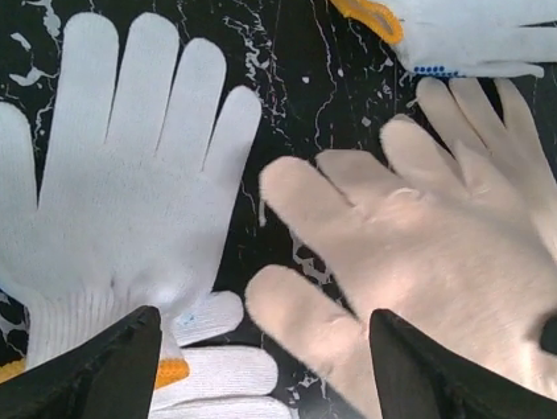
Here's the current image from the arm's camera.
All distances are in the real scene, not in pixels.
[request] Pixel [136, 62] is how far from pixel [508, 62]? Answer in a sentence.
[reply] I get 0.277 metres.
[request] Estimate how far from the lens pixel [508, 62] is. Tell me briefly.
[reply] Around 0.404 metres.
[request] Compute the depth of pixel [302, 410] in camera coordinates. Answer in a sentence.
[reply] Its depth is about 0.297 metres.
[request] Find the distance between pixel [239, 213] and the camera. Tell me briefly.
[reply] Maybe 0.307 metres.
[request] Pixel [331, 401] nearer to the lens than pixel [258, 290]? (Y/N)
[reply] N.
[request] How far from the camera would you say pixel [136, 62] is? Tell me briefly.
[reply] Looks like 0.298 metres.
